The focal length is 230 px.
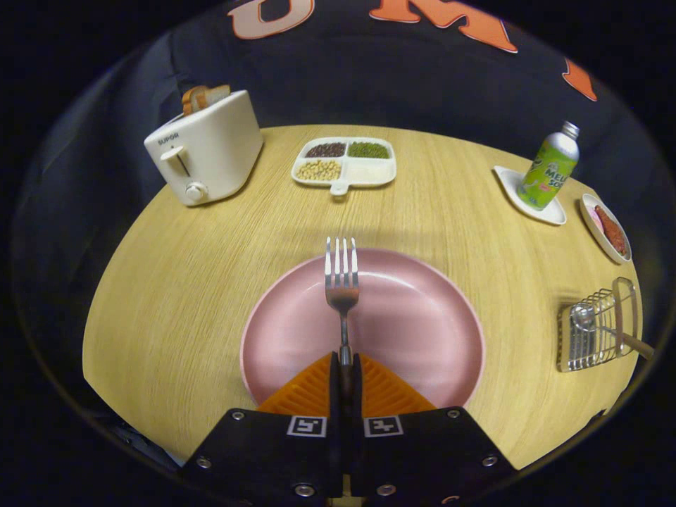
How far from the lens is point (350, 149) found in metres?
0.36

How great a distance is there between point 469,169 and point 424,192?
5.73 inches

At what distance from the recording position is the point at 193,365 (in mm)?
183

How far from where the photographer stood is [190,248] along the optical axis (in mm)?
279

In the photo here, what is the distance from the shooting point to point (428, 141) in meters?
0.42

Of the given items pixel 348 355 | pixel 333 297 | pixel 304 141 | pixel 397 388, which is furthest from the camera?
pixel 304 141

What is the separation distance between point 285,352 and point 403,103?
24.83 inches

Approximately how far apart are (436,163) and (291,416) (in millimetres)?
441

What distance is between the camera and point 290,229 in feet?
0.93

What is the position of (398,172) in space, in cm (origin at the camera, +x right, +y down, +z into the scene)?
(9.6, -15.3, 34.6)

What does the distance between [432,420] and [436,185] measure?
34.8cm

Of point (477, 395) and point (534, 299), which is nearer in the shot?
point (477, 395)

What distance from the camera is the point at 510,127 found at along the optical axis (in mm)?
377

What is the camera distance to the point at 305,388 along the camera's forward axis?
0.10 metres

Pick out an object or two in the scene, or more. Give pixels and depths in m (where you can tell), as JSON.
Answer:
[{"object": "metal fork", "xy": [341, 278]}, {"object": "white toaster", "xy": [206, 149], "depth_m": 0.237}, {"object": "green bottle", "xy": [548, 170]}, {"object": "wire cutlery holder", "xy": [594, 339]}, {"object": "pink plate", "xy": [411, 332], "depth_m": 0.189}]

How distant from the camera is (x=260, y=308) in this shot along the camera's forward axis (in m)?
0.19

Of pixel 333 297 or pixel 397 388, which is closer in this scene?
pixel 397 388

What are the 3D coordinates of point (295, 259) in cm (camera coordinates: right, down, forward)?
(-4.8, 0.7, 25.5)
